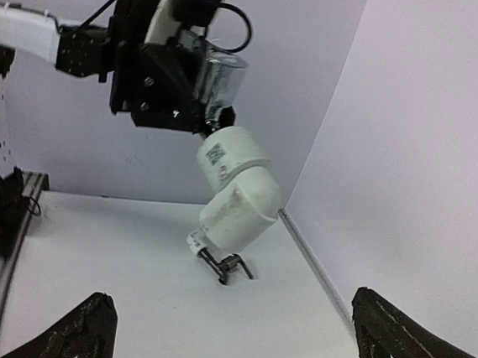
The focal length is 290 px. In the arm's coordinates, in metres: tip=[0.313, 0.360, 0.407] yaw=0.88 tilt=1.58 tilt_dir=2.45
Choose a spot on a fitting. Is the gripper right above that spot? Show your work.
Fitting: at (234, 191)
Where the gripper would land: below the image
Gap right in the image ≈ -0.005 m
Gap up in the image ≈ 0.063 m
Image right, in the arm's axes = (cos(yaw), sin(yaw)) = (cos(0.88), sin(0.88)) = (0.637, 0.771)
Image up, in the arm's axes = (-sin(yaw), cos(yaw)) = (-0.771, 0.637)
Move = gap right · image right + gap up · image up = -0.005 · (0.637, 0.771) + 0.063 · (-0.771, 0.637) = (-0.052, 0.036) m
Goal = tip + move = (0.313, 0.360) + (-0.052, 0.036) = (0.261, 0.396) m
Length of the move = √((-0.052)² + 0.036²) = 0.063 m
Lined up (within 0.02 m)? 0.063 ≥ 0.02, so no
